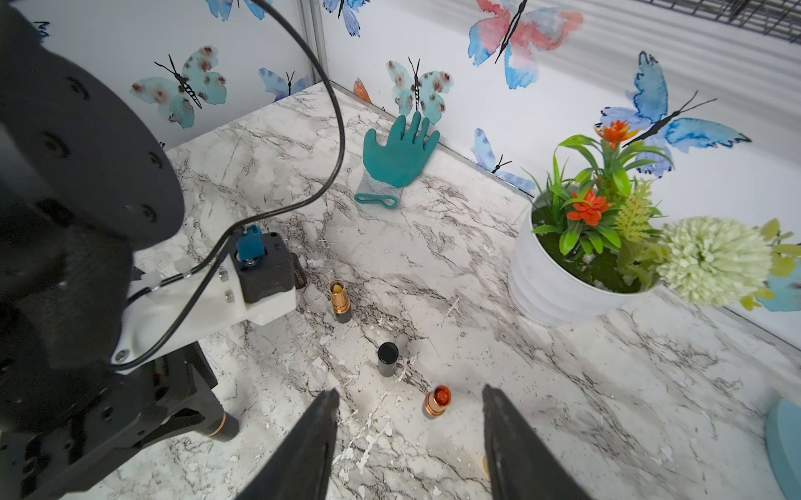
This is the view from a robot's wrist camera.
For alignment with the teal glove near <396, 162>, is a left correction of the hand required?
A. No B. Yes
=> B
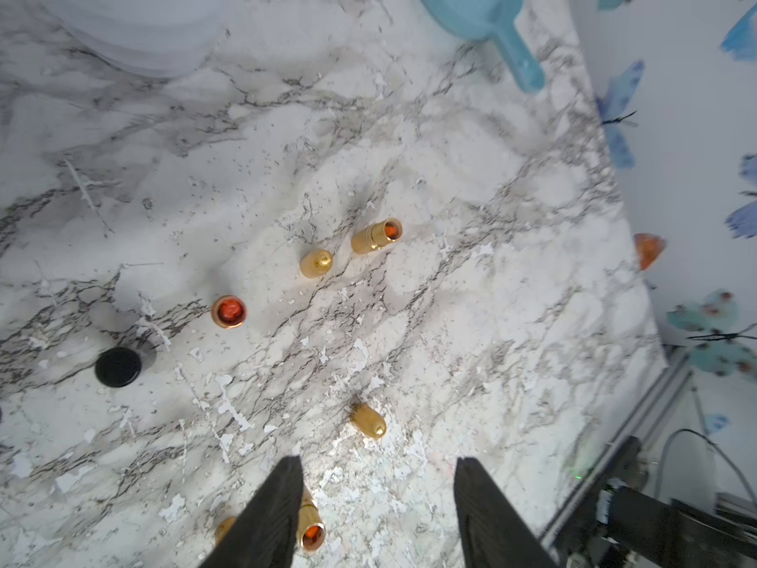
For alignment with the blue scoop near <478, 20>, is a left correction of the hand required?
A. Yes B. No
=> B
